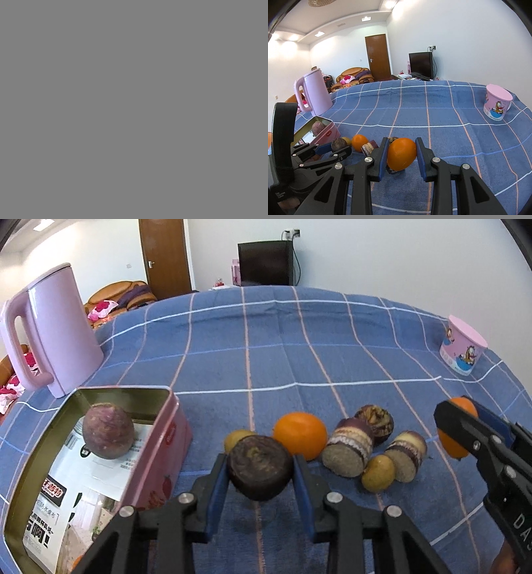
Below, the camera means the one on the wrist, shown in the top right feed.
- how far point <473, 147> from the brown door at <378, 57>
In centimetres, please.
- around 443.1 cm
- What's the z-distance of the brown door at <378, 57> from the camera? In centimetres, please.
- around 369.5 cm
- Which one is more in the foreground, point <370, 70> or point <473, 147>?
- point <473, 147>
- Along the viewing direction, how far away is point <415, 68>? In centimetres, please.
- around 184.4 cm
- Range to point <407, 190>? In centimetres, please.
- around 11.7 cm
